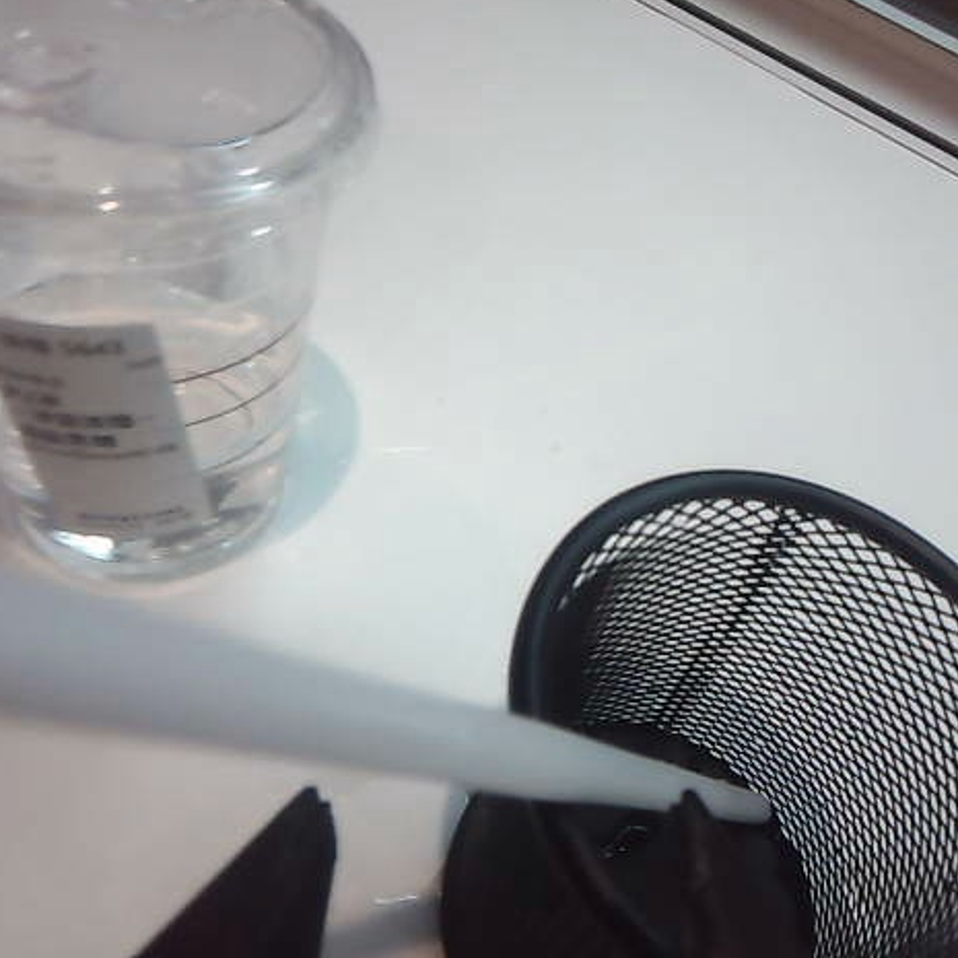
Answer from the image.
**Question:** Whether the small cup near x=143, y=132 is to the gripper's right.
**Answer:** No.

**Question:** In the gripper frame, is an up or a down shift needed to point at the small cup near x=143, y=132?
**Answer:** Up.

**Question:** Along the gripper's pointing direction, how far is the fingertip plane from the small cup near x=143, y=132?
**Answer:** 95 mm.

